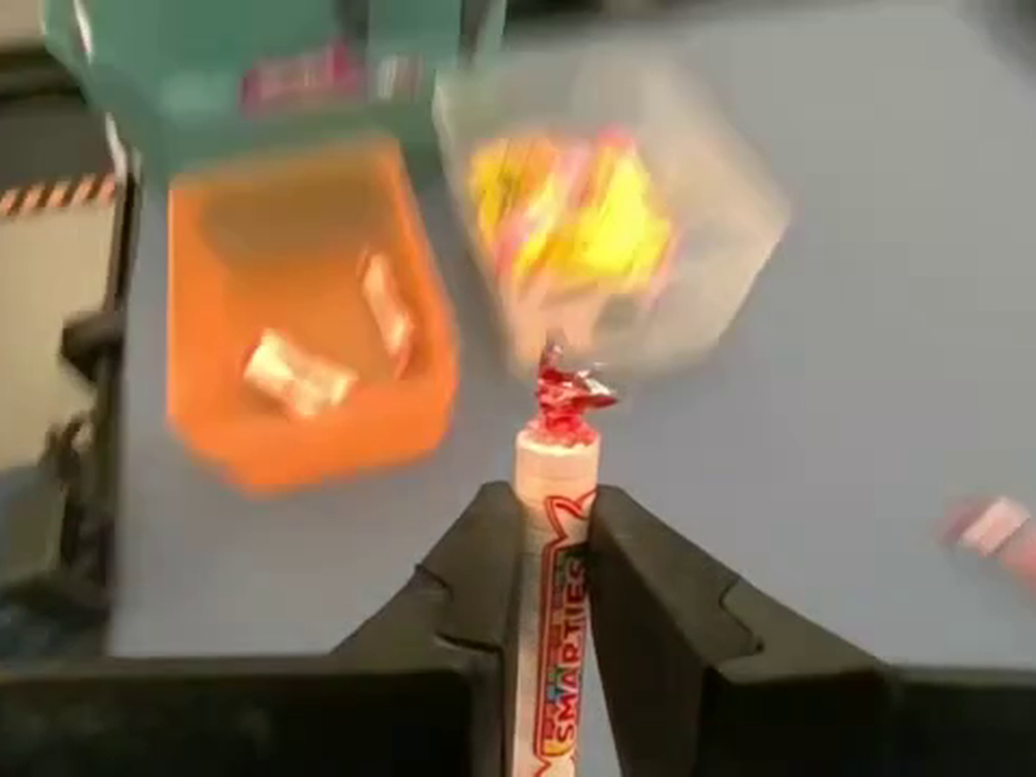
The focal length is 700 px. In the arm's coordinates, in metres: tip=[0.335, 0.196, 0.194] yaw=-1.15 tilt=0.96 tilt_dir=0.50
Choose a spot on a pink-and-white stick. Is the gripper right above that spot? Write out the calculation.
Pink-and-white stick: at (555, 626)
Spot straight below the gripper: (566, 510)
Offset right in the picture: about -0.002 m
Offset up in the picture: about -0.018 m
Picture right, in the arm's axes = (cos(yaw), sin(yaw)) = (cos(-1.15), sin(-1.15)) = (0.408, -0.913)
Picture up, in the arm's axes = (-sin(yaw), cos(yaw)) = (0.913, 0.408)
Move = offset right * picture right + offset up * picture up = -0.002 * (0.408, -0.913) + (-0.018) * (0.913, 0.408) = (-0.017, -0.006) m
Goal = tip + move = (0.335, 0.196) + (-0.017, -0.006) = (0.318, 0.190) m
Distance to move = sqrt((-0.017)^2 + (-0.006)^2) = 0.018 m
Lined up (within 0.02 m)? 0.018 < 0.02, so yes
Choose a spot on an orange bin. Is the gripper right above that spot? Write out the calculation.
Orange bin: at (307, 324)
Spot straight below the gripper: (566, 510)
Offset right in the picture: about -0.144 m
Offset up in the picture: about 0.212 m
Picture right, in the arm's axes = (cos(yaw), sin(yaw)) = (cos(-1.15), sin(-1.15)) = (0.408, -0.913)
Picture up, in the arm's axes = (-sin(yaw), cos(yaw)) = (0.913, 0.408)
Move = offset right * picture right + offset up * picture up = -0.144 * (0.408, -0.913) + 0.212 * (0.913, 0.408) = (0.135, 0.218) m
Goal = tip + move = (0.335, 0.196) + (0.135, 0.218) = (0.470, 0.414) m
Distance to move = sqrt(0.135^2 + 0.218^2) = 0.256 m
Lined up (within 0.02 m)? 0.256 >= 0.02, so no
